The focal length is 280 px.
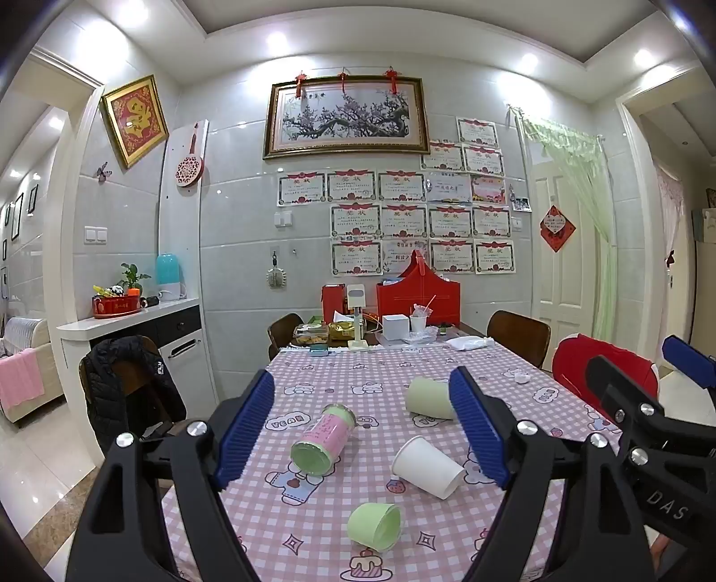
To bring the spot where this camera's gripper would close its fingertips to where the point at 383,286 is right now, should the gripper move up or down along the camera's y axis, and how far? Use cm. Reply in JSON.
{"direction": "up", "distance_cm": 9.5}

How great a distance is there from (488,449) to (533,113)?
223.0 centimetres

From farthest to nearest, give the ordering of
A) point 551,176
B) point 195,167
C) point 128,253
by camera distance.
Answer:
point 551,176, point 195,167, point 128,253

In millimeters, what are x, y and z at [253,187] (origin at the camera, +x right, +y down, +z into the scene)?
(-618, -643, 1423)

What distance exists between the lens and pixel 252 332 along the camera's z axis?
152.7cm

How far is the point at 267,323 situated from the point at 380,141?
1226 millimetres

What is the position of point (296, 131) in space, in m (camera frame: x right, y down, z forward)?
(-0.368, -0.975, 1.371)

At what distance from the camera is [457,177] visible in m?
1.42

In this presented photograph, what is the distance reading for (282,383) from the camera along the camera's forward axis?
27.74 inches

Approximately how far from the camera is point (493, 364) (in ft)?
2.48

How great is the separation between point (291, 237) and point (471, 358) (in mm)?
1110

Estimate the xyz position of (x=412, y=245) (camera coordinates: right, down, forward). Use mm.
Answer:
(289, -294, 1472)

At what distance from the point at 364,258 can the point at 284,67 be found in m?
1.45

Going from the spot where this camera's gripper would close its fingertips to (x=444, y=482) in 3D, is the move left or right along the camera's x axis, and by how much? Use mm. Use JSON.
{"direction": "right", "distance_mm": 108}

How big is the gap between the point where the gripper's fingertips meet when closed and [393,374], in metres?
0.66

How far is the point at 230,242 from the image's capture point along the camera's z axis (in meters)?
1.46

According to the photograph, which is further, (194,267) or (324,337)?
(194,267)

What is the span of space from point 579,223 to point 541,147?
0.80 meters

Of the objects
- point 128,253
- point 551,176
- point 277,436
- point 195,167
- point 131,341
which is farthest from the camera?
point 551,176

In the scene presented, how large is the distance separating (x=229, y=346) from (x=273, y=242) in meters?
0.69

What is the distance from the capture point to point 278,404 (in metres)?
0.59

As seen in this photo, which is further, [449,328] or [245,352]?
[245,352]

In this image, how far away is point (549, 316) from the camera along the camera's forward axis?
6.836 ft

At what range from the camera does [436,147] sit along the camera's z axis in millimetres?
1397

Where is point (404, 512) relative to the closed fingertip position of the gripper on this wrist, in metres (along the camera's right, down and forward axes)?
(0.058, 0.244, 0.148)

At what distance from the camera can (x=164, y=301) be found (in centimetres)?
129.6

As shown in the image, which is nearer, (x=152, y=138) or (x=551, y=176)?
(x=152, y=138)
